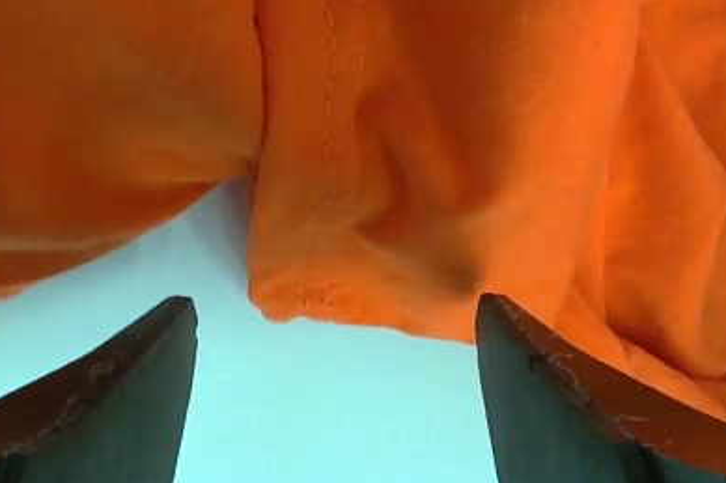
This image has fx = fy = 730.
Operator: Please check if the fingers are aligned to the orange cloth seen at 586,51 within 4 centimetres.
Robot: no
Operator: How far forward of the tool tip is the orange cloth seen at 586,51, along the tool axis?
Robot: 1.6 centimetres
